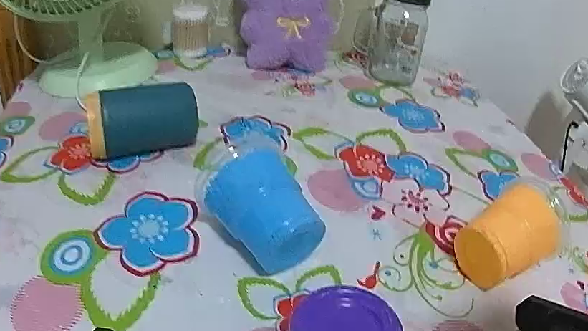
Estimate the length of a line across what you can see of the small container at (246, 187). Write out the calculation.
Actual span: about 6.1 cm
Edge pixels: (230, 234), (293, 176)
Apparent span = sqrt((293 - 230)^2 + (234 - 176)^2) = 86 px
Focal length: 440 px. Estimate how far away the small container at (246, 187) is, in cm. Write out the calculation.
Distance from the camera = focal length * actual span / apparent span = 440 * 6.1 / 86 = 31.2 cm
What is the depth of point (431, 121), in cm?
54.0
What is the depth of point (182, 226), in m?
0.35
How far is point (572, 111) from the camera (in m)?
0.89
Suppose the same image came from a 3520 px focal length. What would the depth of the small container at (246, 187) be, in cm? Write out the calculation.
Distance from the camera = focal length * actual span / apparent span = 3520 * 6.1 / 86 = 249.7 cm
